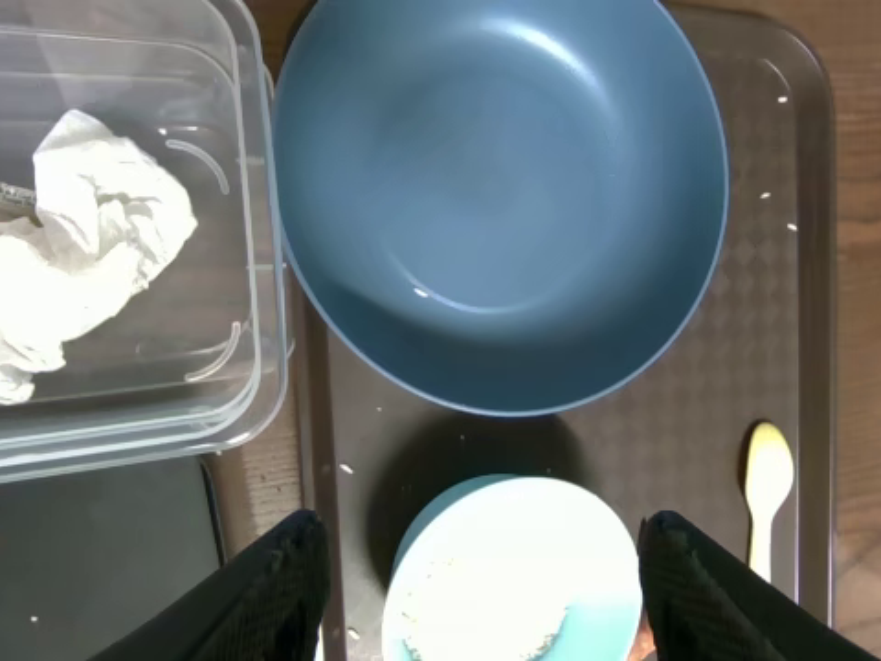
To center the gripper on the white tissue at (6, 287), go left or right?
left
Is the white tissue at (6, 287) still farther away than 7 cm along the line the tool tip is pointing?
Yes
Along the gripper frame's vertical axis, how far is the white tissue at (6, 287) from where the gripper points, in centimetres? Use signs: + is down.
-0.4
